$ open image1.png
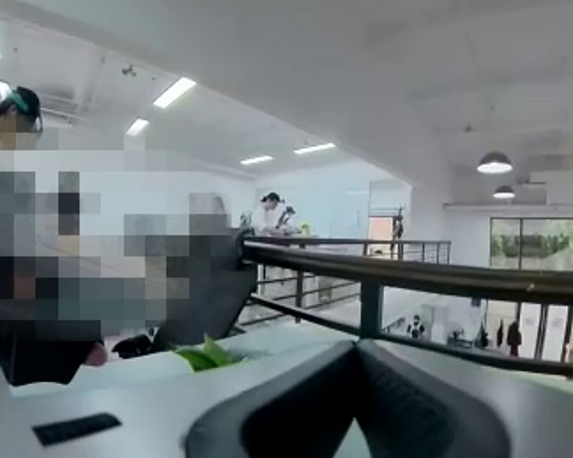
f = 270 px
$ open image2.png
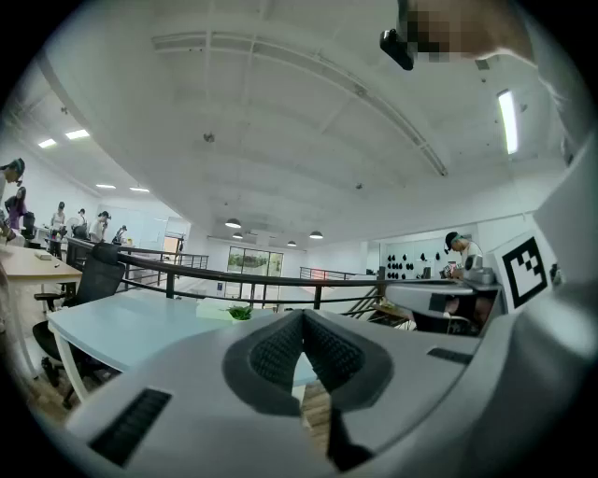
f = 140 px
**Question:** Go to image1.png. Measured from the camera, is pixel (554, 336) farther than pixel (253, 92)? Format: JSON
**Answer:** {"answer": true}

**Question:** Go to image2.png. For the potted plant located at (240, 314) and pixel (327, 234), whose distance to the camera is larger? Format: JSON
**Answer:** {"answer": "pixel (327, 234)"}

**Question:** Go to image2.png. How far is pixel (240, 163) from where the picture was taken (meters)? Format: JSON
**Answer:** {"answer_m": 3.50}

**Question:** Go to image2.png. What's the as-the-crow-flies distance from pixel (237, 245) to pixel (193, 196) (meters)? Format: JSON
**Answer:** {"answer_m": 4.22}

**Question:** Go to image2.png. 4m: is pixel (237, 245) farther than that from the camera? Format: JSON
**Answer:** {"answer": true}

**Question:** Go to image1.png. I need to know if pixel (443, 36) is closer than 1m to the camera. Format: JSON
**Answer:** {"answer": false}

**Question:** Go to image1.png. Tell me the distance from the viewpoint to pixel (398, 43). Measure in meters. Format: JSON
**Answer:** {"answer_m": 2.89}

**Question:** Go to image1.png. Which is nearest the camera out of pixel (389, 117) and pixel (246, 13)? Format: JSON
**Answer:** {"answer": "pixel (246, 13)"}

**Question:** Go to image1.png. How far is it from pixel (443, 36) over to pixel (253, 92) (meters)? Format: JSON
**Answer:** {"answer_m": 2.58}

